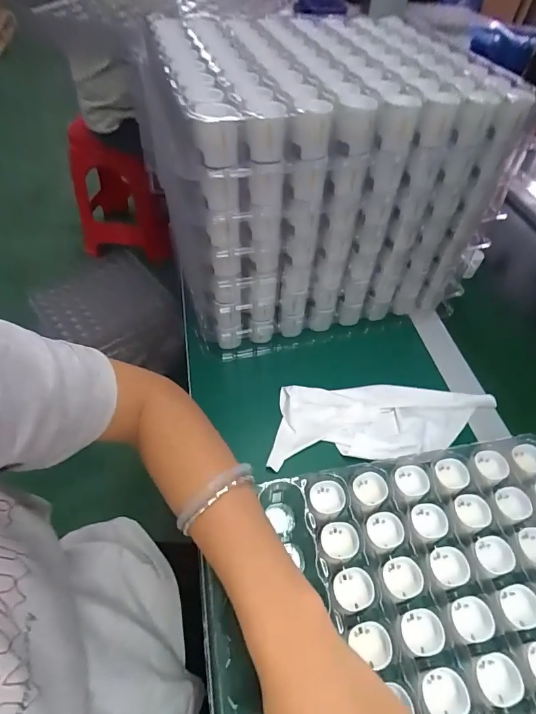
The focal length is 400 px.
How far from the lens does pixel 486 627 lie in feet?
0.928

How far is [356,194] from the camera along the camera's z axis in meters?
0.374

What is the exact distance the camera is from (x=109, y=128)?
1.292 metres

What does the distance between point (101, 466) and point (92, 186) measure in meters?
1.396

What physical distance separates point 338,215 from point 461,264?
7.74 inches

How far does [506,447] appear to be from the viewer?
0.379 meters

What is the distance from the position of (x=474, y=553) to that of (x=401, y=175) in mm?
344

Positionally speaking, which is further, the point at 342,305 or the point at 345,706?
the point at 342,305

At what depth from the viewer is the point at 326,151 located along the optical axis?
1.159ft

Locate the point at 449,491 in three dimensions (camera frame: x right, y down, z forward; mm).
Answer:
(163, 121, 353)

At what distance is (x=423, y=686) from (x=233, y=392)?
374 millimetres

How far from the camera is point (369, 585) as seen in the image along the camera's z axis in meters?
0.302

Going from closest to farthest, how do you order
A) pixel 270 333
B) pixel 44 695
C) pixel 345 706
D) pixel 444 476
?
pixel 345 706, pixel 44 695, pixel 444 476, pixel 270 333

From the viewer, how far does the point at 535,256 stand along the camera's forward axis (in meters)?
1.330

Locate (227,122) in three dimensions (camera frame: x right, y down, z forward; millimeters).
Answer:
(-29, -169, 296)

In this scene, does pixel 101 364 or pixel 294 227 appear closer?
pixel 101 364

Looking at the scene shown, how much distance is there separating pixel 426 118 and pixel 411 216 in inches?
3.58

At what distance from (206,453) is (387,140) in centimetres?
31.3

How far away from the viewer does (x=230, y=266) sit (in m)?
0.413

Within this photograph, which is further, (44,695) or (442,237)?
(442,237)

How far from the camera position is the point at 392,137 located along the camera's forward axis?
1.184ft

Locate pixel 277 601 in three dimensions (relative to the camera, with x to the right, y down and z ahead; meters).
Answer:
(0.006, 0.150, 0.240)

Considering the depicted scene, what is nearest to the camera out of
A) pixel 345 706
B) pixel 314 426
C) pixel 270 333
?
pixel 345 706
